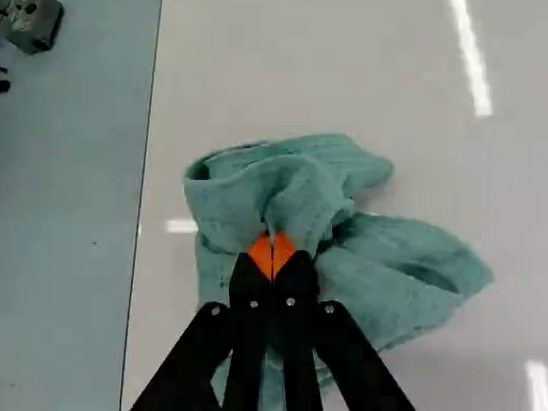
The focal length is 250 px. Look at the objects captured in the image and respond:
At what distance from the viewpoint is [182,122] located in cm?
25.5

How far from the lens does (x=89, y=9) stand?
157.8 centimetres

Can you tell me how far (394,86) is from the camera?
0.22m

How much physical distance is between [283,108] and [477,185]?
0.17 meters

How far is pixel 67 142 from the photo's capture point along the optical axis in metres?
1.35

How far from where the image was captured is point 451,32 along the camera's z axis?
219 mm

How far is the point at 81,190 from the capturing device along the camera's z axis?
1.25 m

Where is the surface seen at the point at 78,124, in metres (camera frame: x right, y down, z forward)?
(-1.077, -0.448, 1.359)

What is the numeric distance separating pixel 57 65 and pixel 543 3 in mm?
2175

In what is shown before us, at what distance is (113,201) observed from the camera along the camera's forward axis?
1.19 m

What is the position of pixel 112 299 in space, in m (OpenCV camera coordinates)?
(-0.691, 0.402, 1.076)

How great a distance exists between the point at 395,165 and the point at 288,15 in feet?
0.64

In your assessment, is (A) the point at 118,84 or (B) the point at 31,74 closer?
(A) the point at 118,84

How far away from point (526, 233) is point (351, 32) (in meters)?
0.22

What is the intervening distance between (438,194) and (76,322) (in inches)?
56.23

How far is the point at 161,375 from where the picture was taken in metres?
0.10

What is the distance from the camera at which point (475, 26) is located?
8.48 inches

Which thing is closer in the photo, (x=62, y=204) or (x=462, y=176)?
(x=462, y=176)

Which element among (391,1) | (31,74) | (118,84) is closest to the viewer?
(391,1)

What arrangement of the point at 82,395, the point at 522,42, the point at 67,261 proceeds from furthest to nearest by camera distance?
the point at 67,261 > the point at 82,395 > the point at 522,42

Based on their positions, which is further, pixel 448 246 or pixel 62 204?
pixel 62 204

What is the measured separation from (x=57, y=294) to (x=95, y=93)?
1.06m

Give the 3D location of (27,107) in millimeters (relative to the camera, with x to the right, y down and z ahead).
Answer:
(-1522, -607, 1498)
